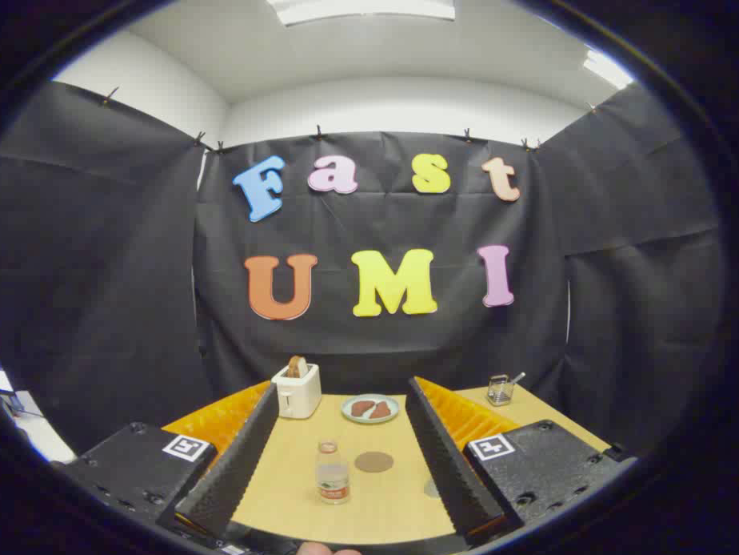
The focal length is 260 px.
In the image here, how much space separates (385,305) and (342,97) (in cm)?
156.8

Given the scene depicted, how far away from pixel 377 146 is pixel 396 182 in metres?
0.255

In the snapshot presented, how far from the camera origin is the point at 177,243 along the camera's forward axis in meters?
0.925

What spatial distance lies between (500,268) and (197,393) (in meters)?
1.553

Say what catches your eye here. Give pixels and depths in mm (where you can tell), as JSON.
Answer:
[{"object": "bottle", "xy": [333, 472]}, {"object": "table", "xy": [382, 508]}, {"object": "toaster", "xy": [297, 391], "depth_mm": 709}]

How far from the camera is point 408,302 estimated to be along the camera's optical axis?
105.5cm

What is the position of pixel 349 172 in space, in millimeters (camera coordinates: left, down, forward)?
(84, -559, 1106)

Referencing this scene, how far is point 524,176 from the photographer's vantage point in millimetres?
1081

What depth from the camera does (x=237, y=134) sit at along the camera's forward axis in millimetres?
1324

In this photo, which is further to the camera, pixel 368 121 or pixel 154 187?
pixel 368 121

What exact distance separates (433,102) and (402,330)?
162.6 cm

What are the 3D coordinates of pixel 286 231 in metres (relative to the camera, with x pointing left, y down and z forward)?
(0.365, -0.234, 1.089)

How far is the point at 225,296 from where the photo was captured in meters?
1.024

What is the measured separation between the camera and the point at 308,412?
2.316ft

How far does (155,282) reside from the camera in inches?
31.05

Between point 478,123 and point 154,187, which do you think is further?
point 478,123

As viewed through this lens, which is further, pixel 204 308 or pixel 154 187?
pixel 204 308

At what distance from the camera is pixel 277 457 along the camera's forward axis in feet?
1.617
